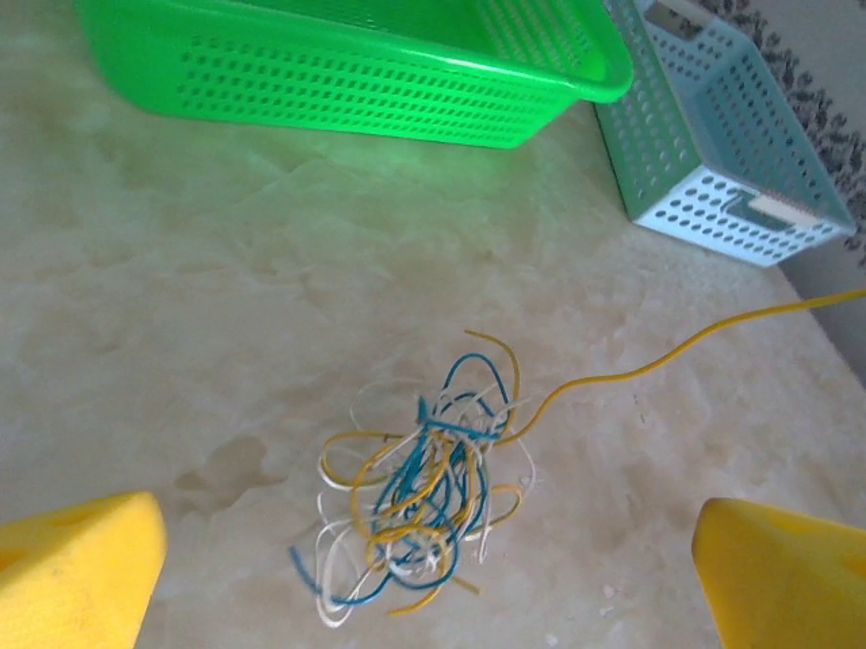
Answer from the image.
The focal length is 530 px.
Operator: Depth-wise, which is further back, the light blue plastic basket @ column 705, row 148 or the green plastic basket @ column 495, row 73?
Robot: The light blue plastic basket
